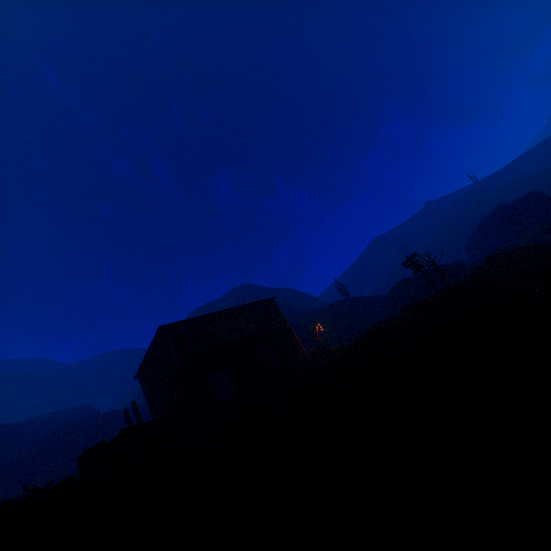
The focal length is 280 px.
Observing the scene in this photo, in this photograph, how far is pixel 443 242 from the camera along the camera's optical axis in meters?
60.9

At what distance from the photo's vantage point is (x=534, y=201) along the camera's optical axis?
36031 millimetres

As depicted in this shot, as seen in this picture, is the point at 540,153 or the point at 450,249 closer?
the point at 450,249

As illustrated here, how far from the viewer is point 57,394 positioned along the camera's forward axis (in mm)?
77125

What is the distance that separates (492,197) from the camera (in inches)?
2293

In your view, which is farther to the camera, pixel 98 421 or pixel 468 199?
pixel 468 199

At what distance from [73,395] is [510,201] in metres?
117

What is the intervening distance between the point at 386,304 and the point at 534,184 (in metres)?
41.6

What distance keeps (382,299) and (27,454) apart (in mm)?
52221

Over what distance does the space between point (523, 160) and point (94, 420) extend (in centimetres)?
11692

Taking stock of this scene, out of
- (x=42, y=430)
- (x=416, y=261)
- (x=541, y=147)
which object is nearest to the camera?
(x=416, y=261)

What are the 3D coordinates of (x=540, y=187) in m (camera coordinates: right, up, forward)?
(50.33, 16.78, 52.38)

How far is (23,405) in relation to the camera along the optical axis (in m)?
70.0

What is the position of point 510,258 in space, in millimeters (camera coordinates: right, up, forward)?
(13915, 992, 16281)

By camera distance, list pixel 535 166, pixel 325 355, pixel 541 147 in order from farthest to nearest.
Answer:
pixel 541 147 → pixel 535 166 → pixel 325 355

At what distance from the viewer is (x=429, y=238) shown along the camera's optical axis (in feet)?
216

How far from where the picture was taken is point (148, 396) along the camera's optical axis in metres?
21.3

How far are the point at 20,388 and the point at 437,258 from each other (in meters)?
113

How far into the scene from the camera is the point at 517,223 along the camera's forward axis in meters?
32.8

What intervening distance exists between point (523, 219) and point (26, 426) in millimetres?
79463

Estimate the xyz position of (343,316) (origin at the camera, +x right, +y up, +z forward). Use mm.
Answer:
(9697, -5794, 39031)

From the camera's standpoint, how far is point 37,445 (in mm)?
35375

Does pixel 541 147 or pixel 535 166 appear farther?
pixel 541 147
